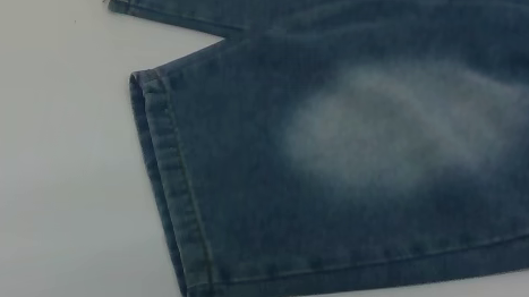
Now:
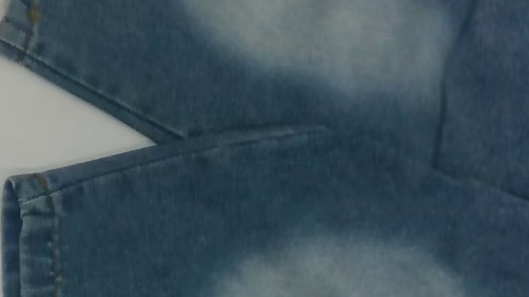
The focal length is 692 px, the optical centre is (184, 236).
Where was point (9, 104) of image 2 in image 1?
[126, 41]
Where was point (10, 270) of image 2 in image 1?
[143, 130]
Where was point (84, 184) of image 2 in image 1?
[183, 70]
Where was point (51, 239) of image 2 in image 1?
[167, 107]
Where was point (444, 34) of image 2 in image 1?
out of view
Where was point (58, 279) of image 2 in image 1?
[176, 129]
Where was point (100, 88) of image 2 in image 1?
[180, 17]
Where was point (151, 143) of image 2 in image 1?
[224, 38]
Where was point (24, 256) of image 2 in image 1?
[150, 119]
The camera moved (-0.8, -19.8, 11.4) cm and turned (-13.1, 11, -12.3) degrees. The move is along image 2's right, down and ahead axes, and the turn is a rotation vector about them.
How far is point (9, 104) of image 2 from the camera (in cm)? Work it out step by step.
In image 1: (126, 41)
Lens distortion: small
Without the rotation = (126, 41) rotated by (13.1, -11, 12.3) degrees = (44, -179)
Shift in y = -179 - 104 = -283 px
Pixels from centre = -179 - 236 = -415 px
Depth = (focal length × move down - pixels from centre × move ahead) / shift = (692 × (-19.8) - (-415) × 11.4) / (-283) = (-13701.6 - (-4731)) / (-283) = -8970.6 / (-283) = 31.7 cm
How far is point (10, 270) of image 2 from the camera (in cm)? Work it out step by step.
In image 1: (143, 130)
Lens distortion: small
Without the rotation = (143, 130) rotated by (13.1, -11, 12.3) degrees = (44, -68)
Shift in y = -68 - 270 = -338 px
Pixels from centre = -68 - 236 = -304 px
Depth = (focal length × move down - pixels from centre × move ahead) / shift = (692 × (-19.8) - (-304) × 11.4) / (-338) = (-13701.6 - (-3465.6)) / (-338) = -10236 / (-338) = 30.3 cm
